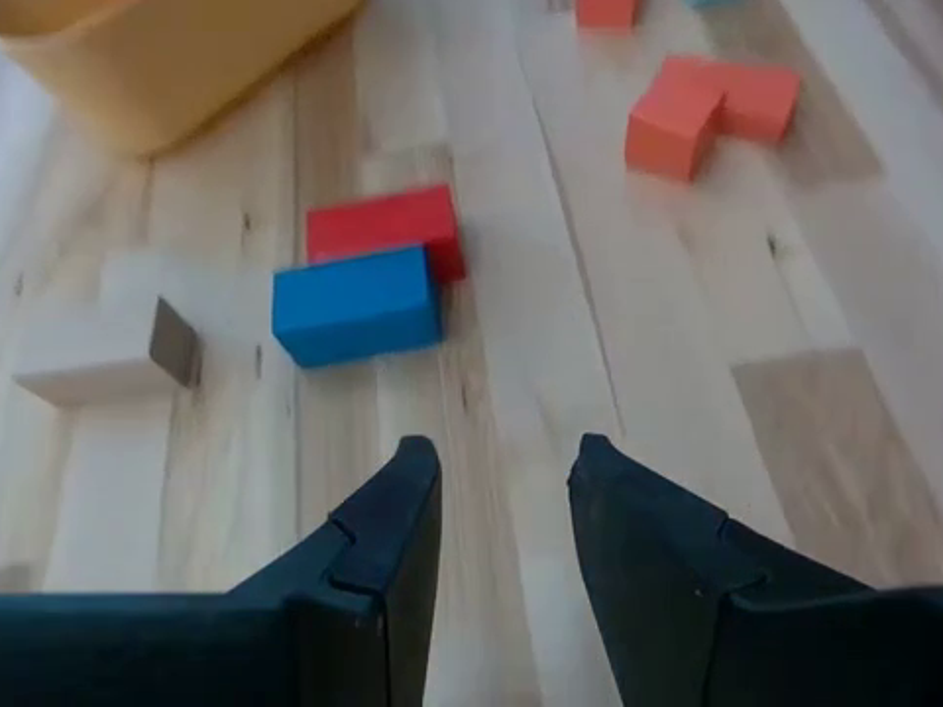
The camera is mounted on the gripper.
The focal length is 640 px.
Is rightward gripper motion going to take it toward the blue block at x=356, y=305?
no

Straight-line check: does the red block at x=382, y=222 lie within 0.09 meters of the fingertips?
no

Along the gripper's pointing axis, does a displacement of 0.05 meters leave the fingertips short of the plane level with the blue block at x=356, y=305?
yes

